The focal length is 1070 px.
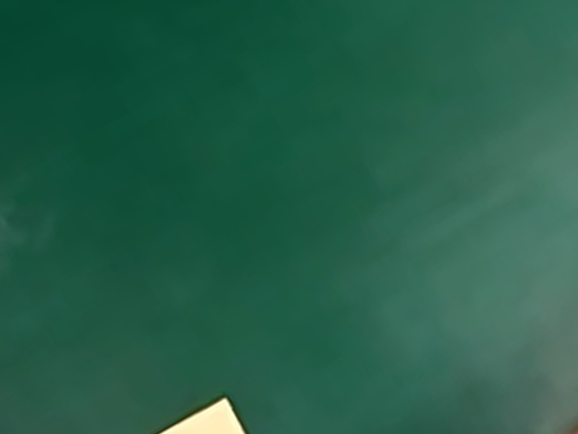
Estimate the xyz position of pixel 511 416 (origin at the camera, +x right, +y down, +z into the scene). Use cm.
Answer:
(3.3, 3.0, 16.0)

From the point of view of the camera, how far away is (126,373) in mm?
174

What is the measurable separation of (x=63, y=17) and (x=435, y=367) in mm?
87

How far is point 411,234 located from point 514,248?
1.6cm

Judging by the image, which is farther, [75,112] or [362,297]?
[75,112]

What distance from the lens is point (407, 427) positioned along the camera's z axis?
163 millimetres

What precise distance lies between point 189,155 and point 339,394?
46 millimetres

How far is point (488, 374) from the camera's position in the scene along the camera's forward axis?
0.162 metres

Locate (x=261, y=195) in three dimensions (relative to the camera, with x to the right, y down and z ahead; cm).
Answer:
(-0.4, -0.3, 17.7)

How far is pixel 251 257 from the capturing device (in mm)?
175

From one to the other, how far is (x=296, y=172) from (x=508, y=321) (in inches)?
1.64

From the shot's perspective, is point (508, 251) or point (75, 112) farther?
point (75, 112)

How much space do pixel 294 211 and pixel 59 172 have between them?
0.130 ft

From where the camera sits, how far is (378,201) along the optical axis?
171 mm

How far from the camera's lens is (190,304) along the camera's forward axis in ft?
0.575

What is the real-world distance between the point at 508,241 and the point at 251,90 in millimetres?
49

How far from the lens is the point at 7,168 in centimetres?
19.0

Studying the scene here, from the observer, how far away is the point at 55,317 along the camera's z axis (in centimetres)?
17.9

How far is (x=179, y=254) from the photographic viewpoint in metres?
0.178

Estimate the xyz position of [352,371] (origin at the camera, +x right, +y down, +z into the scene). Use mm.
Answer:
(10, 24, 167)
